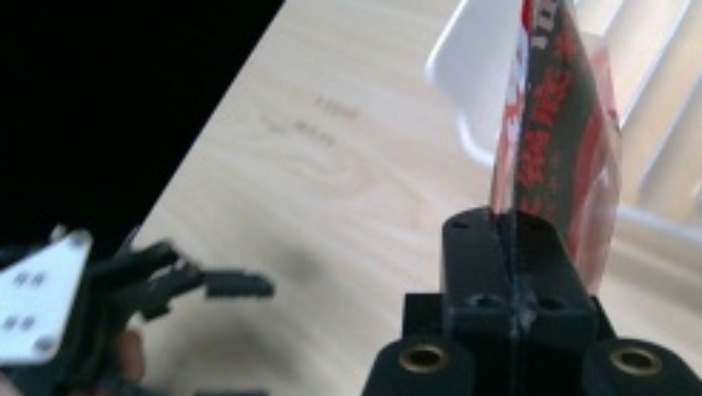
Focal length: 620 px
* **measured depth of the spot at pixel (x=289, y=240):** 451 mm
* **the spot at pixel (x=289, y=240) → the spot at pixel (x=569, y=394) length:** 383 mm
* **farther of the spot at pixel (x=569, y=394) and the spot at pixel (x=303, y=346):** the spot at pixel (x=303, y=346)
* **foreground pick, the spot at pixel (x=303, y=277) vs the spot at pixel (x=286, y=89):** the spot at pixel (x=303, y=277)
